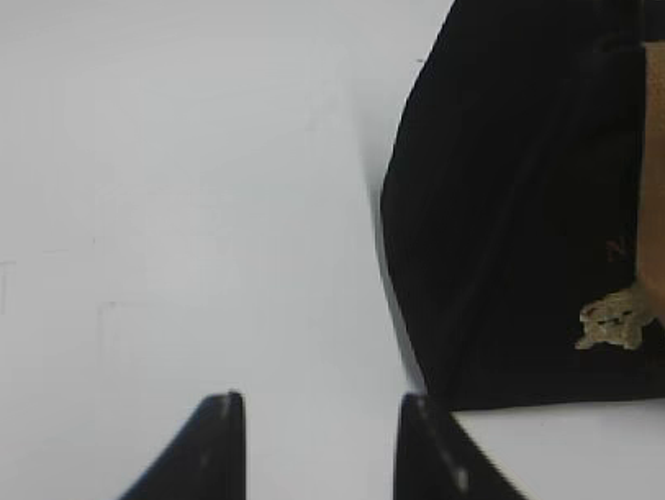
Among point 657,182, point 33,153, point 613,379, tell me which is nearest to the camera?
point 657,182

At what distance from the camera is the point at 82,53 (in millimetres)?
605

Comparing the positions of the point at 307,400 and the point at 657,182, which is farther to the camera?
the point at 307,400

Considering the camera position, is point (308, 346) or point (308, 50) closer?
point (308, 346)

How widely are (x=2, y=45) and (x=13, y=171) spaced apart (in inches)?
5.76

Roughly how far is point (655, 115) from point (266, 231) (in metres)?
0.250

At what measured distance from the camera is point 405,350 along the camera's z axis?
43.6cm

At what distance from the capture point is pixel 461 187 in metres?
0.375

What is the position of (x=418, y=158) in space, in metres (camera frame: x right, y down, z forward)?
(0.045, -0.048, 0.419)

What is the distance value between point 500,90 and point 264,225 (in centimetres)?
19.9

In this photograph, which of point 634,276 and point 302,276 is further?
point 302,276

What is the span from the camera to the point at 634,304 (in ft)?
1.171

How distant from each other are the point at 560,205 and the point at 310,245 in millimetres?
192

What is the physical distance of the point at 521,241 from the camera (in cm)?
33.9

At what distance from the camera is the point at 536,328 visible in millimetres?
364

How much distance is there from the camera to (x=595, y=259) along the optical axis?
34.0 cm

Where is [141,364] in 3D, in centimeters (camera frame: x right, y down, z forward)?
(-10.1, 6.0, 42.2)

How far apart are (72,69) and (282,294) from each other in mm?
263

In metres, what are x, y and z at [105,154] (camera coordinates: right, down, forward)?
(-0.151, -0.063, 0.530)

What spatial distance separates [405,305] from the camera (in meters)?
0.449

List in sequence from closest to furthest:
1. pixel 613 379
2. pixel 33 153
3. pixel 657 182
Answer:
1. pixel 657 182
2. pixel 613 379
3. pixel 33 153

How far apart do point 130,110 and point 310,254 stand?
0.183 meters

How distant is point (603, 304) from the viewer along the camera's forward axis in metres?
0.356
